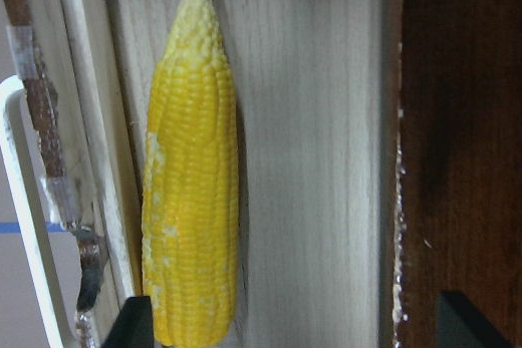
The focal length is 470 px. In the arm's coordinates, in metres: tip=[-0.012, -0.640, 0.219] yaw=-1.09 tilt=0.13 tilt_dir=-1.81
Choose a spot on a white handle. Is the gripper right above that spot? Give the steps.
White handle: at (9, 94)
Going straight down, the gripper lands at: (258, 198)
Error right in the image: about -0.120 m
Error up in the image: about 0.067 m
Image right, in the arm's axes = (cos(yaw), sin(yaw)) = (cos(-1.09), sin(-1.09)) = (0.462, -0.887)
Image up, in the arm's axes = (-sin(yaw), cos(yaw)) = (0.887, 0.462)
Move = error right * image right + error up * image up = -0.120 * (0.462, -0.887) + 0.067 * (0.887, 0.462) = (0.004, 0.137) m
Goal = tip + move = (-0.012, -0.640) + (0.004, 0.137) = (-0.008, -0.503) m
Distance to move = sqrt(0.004^2 + 0.137^2) = 0.137 m
Lined up (within 0.02 m)? 0.137 >= 0.02, so no
